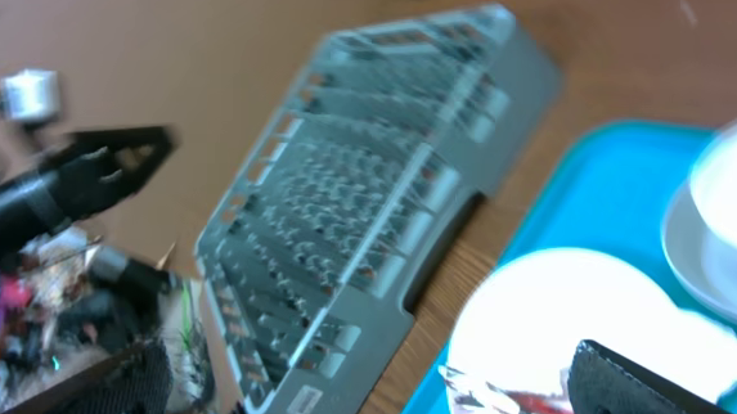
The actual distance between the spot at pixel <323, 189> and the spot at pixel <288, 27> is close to 454 mm.
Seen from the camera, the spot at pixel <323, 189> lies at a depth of 665 mm.
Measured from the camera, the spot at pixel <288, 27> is 913 mm away.
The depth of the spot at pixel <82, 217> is 349 mm.
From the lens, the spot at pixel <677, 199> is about 272 mm away.
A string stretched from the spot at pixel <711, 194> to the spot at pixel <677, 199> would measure 53 mm.
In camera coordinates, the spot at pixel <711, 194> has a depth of 222 mm.
